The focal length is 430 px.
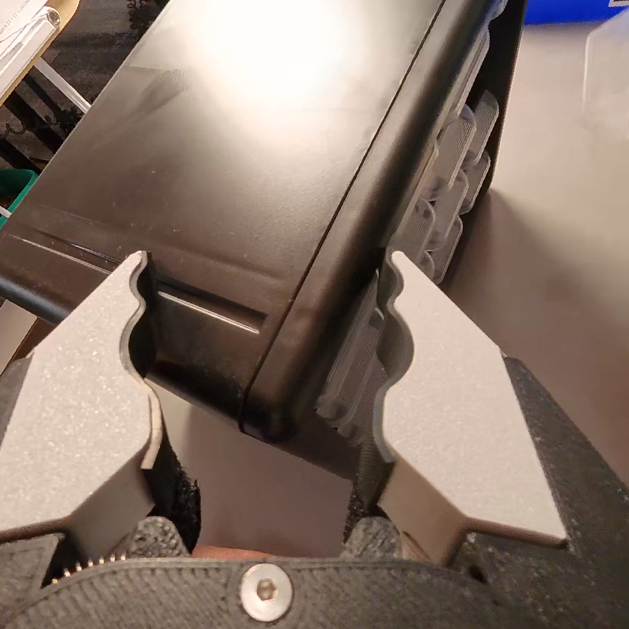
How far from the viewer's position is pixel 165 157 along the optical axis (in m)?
0.17

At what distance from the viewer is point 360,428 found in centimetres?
19.3

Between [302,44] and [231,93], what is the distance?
35 mm

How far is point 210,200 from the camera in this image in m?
0.15

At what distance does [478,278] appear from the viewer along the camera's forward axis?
1.144 ft

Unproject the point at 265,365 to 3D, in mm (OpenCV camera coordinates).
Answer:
(-15, 14, 124)

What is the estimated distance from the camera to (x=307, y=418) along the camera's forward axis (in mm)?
132

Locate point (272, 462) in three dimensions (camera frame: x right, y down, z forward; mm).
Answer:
(-35, 110, 324)

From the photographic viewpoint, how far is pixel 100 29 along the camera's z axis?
235.3cm

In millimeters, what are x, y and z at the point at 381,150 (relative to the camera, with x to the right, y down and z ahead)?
(20, -54, 144)

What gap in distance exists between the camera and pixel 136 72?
0.636 feet

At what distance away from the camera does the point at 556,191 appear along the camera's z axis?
0.36 m

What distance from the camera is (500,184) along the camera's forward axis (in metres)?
0.38

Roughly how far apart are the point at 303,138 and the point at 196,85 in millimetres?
65
